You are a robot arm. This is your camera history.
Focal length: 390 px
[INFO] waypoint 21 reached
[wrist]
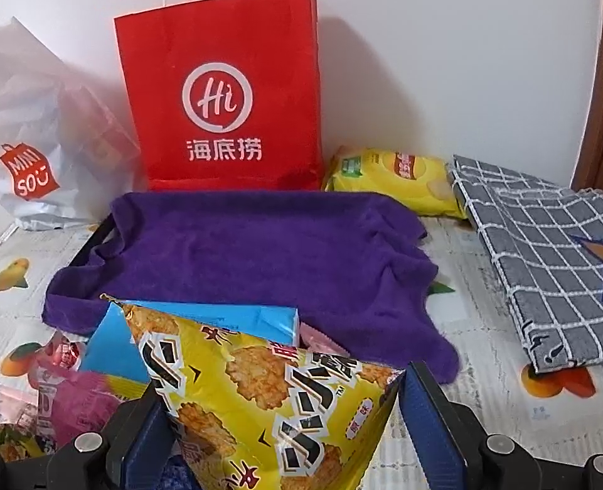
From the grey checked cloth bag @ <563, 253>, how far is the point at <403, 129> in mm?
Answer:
I get 286 mm.
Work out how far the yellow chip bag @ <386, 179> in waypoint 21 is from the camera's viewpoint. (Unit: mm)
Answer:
I'd say 476 mm.
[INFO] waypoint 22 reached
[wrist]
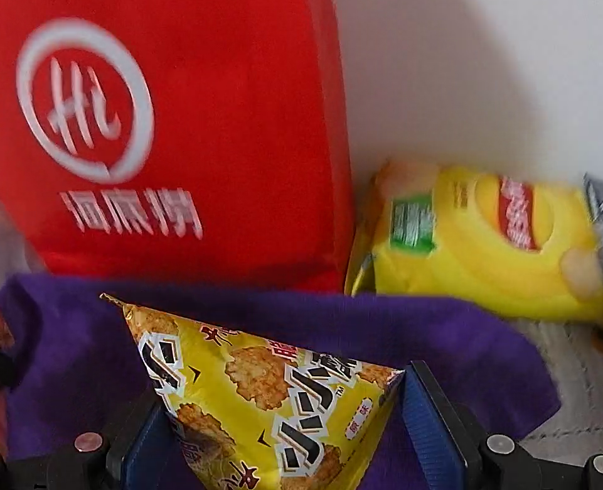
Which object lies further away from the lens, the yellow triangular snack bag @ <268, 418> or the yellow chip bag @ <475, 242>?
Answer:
Farther: the yellow chip bag
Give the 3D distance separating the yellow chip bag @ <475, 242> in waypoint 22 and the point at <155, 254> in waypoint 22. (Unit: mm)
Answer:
About 186 mm apart.
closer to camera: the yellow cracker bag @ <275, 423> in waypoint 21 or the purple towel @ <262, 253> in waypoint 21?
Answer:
The yellow cracker bag is in front.
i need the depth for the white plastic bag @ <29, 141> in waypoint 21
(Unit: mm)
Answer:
I'd estimate 388 mm.
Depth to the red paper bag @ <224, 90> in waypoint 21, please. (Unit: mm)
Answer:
Somewhere near 403 mm.
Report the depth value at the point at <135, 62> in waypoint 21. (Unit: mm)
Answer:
Looks like 385 mm.
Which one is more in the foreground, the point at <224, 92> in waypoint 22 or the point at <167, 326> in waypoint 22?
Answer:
The point at <167, 326> in waypoint 22 is closer.
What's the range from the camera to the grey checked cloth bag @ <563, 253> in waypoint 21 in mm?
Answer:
The camera is 381 mm from the grey checked cloth bag @ <563, 253> in waypoint 21.
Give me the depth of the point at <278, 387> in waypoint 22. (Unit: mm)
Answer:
88 mm.
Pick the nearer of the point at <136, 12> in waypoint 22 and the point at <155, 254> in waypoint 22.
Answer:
Looks like the point at <136, 12> in waypoint 22.
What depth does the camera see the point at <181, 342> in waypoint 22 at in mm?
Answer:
Depth: 88 mm.
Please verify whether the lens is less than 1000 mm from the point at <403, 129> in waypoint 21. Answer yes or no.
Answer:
yes
